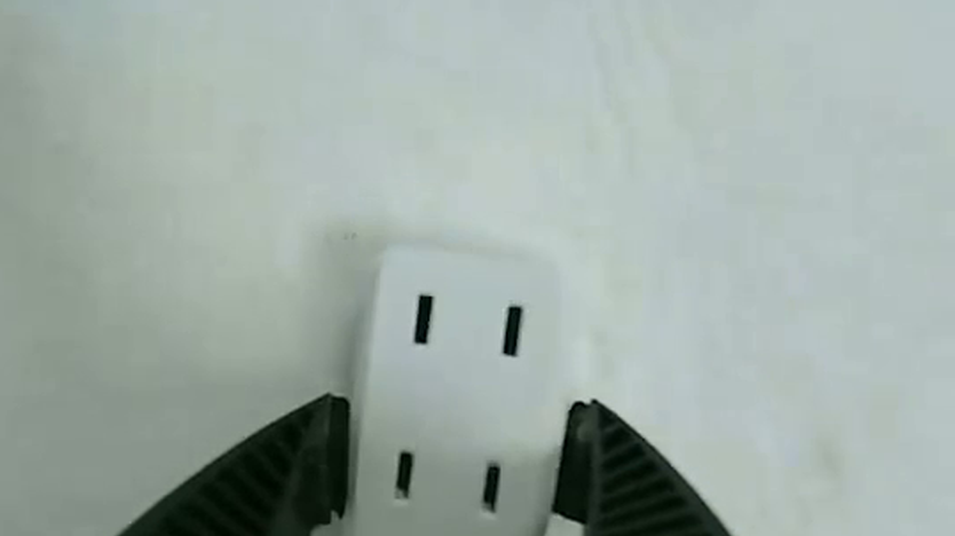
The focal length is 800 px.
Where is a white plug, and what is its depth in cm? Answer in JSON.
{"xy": [460, 405], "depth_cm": 12.7}
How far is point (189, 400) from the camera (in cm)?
15.6
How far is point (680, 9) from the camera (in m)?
0.135
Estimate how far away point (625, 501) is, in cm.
10.3
